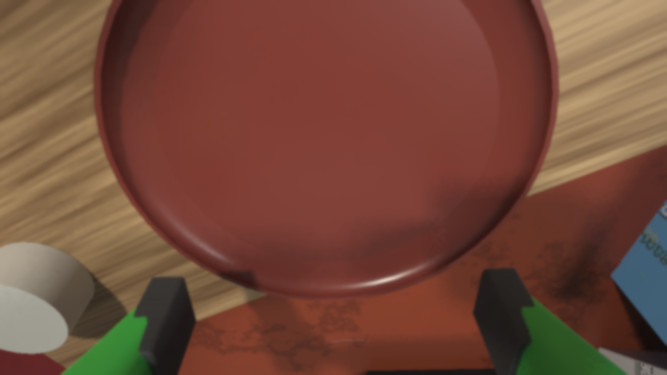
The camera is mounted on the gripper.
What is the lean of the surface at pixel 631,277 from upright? approx. 0°
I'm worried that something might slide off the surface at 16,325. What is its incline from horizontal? approx. 0°
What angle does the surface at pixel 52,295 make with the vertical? approx. 0°
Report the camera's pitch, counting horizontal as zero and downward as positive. approx. 56°
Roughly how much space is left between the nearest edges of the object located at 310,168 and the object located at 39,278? approx. 4.8 cm
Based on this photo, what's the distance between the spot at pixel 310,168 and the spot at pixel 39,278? approx. 10.8 cm
